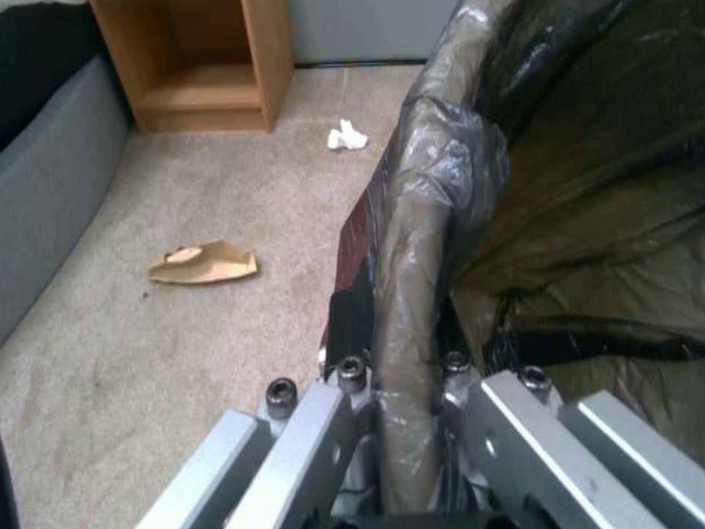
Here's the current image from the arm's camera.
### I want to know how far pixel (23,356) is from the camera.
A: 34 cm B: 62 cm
B

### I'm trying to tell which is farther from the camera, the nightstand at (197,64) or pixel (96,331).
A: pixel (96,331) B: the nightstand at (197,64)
B

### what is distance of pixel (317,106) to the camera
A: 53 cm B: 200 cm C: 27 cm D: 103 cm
D

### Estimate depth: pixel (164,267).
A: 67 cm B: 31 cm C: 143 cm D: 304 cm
A

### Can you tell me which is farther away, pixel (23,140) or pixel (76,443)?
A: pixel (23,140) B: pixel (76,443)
A

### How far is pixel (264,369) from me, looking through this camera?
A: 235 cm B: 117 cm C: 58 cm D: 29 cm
C

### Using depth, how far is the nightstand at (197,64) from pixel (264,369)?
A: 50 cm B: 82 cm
B

